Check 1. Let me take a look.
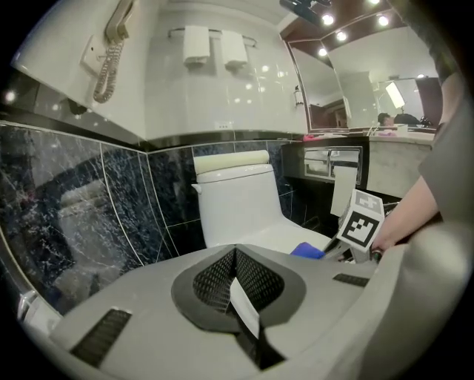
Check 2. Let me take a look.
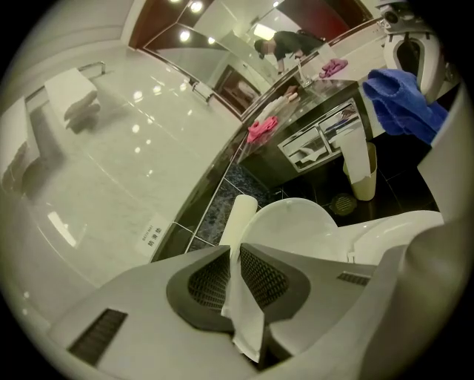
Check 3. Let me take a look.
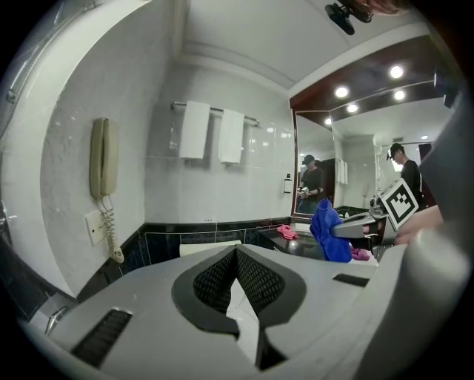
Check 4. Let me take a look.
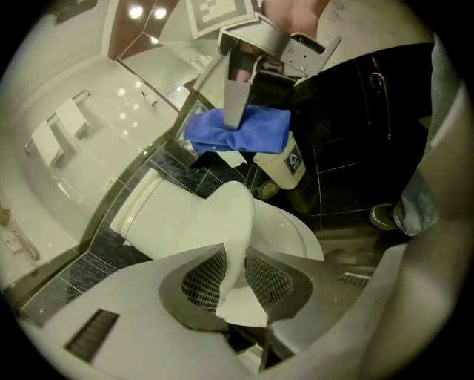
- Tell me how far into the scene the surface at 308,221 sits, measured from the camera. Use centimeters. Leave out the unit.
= 53.7
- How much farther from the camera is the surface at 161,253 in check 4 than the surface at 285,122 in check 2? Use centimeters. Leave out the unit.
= 6.8
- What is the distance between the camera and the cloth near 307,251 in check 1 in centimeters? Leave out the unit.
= 23.7
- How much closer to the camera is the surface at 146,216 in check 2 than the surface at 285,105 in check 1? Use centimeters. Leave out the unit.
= 46.0
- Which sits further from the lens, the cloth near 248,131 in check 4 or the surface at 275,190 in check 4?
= surface at 275,190 in check 4
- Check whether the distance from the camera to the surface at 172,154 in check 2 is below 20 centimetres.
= Nope.
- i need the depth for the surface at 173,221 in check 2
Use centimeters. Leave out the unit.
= 26.0
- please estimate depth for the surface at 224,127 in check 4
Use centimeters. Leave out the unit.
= 15.4
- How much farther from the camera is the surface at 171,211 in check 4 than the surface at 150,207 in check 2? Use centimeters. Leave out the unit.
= 26.7
